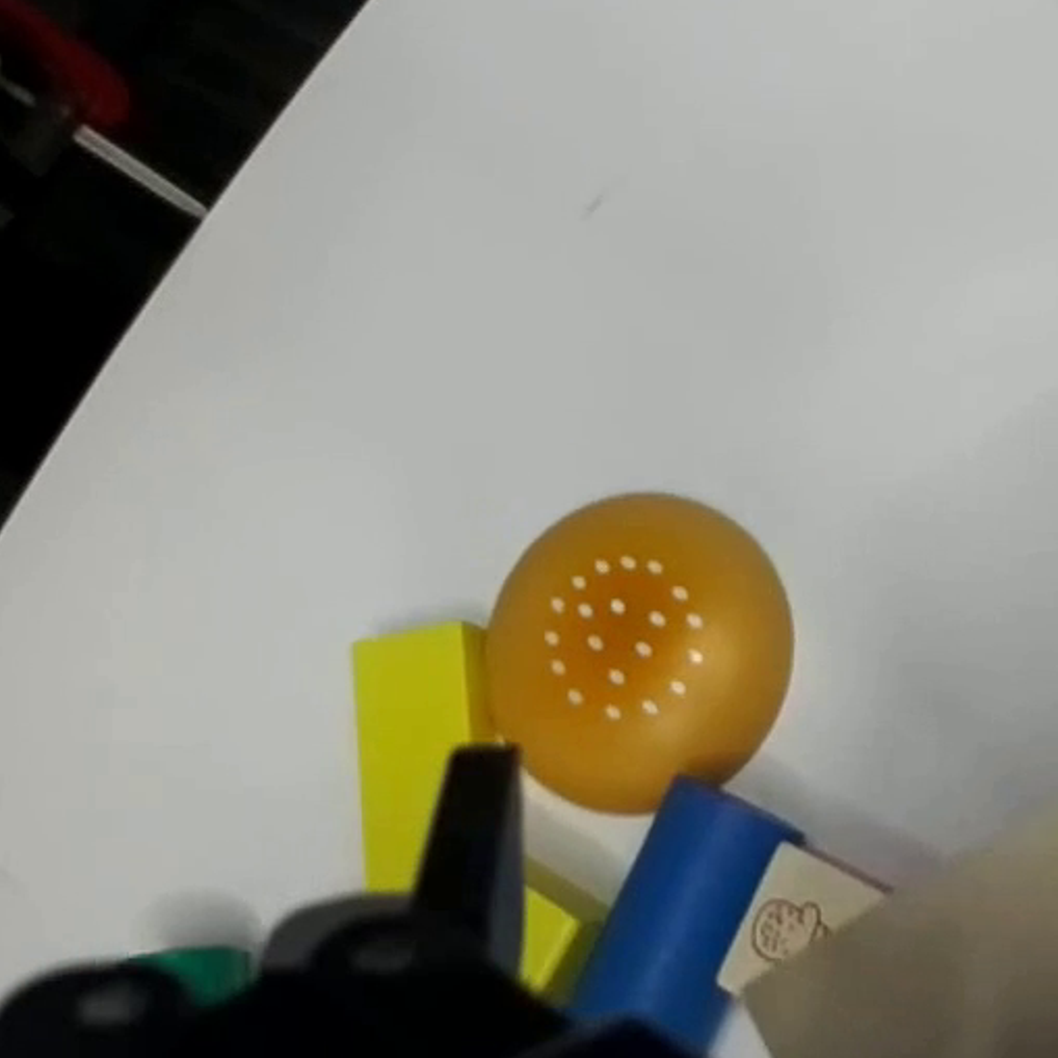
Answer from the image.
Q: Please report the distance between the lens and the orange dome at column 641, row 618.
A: 31.5 cm
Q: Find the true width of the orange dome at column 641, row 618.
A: 6.6 cm
